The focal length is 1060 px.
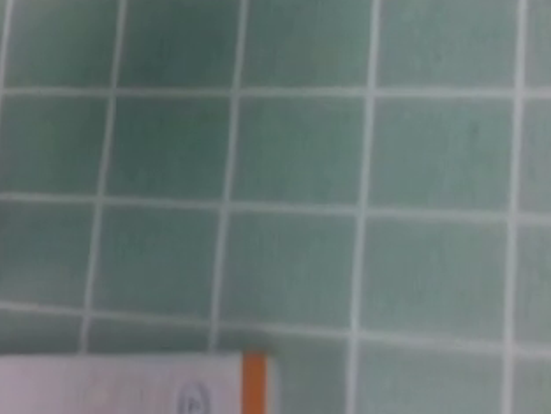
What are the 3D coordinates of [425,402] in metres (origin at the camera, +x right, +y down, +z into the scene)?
(0.045, 0.060, 0.329)

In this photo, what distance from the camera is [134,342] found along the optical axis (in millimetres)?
362

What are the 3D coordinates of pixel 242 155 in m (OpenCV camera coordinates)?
(-0.011, -0.017, 0.361)

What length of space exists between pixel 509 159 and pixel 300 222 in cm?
7.0

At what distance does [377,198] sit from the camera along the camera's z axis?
0.344m

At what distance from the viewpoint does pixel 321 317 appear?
0.343 metres

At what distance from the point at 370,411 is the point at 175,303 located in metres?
0.075

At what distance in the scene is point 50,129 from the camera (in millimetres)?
386

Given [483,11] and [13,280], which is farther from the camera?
[13,280]

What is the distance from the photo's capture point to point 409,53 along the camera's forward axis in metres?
0.349

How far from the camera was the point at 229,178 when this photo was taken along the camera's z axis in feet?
1.185

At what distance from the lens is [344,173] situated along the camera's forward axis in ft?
1.145

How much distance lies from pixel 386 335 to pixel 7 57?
0.583 ft

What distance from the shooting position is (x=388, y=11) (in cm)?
35.4

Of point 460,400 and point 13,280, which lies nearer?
point 460,400

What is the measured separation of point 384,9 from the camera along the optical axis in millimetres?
354

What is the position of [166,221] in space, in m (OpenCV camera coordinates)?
(-0.038, 0.005, 0.366)

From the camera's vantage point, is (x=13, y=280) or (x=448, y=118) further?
(x=13, y=280)

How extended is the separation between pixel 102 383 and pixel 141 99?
0.101 metres

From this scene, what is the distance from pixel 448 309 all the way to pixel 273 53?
0.105 meters

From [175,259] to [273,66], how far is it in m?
0.075
